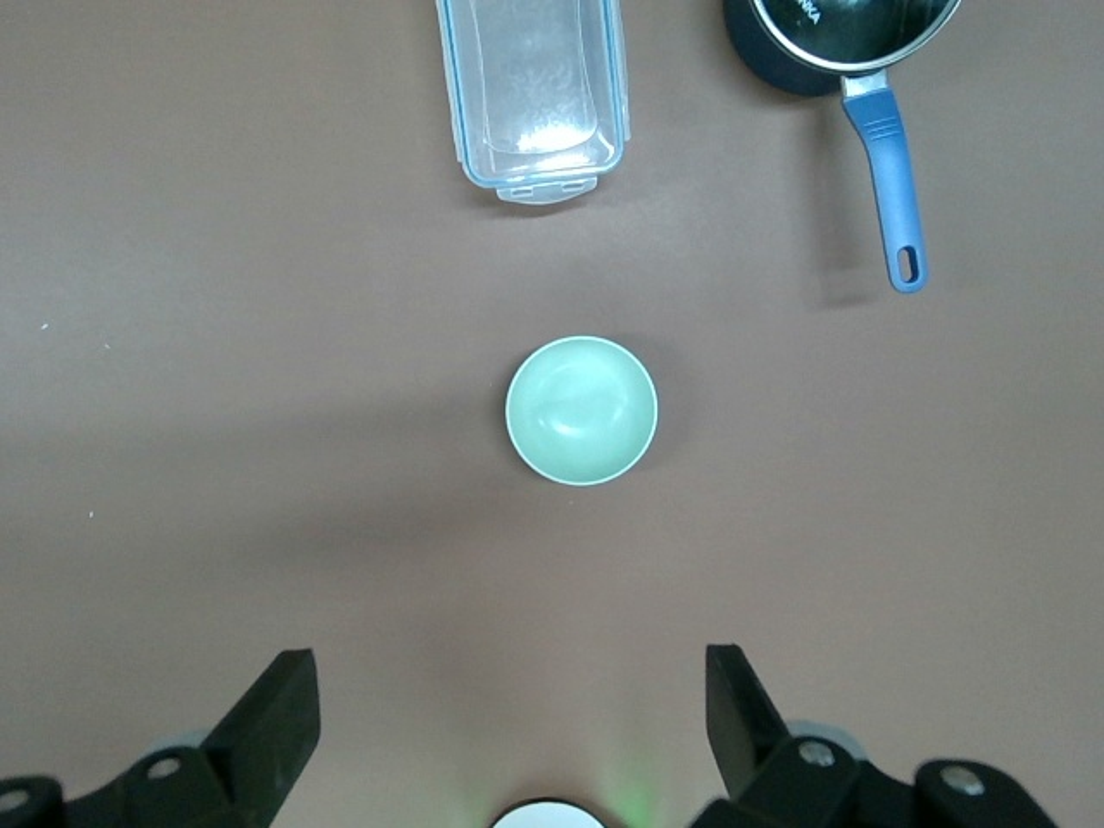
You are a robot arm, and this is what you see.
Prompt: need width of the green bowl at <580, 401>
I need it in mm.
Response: The green bowl at <580, 401>: about 139mm.

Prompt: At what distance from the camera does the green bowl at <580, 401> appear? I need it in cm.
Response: The camera is 63.4cm from the green bowl at <580, 401>.

